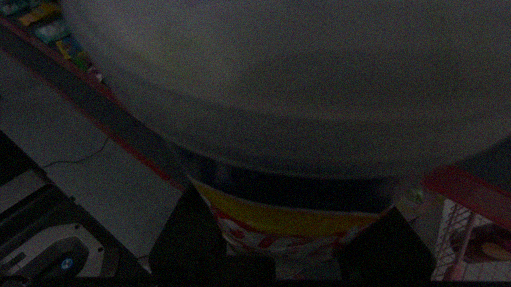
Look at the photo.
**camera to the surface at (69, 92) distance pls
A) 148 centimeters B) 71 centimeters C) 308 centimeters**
A

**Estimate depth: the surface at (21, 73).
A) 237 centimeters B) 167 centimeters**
B

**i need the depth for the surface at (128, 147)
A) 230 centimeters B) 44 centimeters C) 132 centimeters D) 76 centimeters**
C

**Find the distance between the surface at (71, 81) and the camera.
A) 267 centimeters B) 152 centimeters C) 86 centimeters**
B

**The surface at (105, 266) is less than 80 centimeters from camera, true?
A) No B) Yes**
B

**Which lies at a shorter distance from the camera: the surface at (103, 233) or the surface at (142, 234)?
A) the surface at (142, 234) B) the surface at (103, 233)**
B

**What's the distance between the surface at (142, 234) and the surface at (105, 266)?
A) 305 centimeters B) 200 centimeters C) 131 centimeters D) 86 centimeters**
D

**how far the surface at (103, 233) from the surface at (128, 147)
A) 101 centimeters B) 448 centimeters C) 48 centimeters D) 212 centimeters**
A

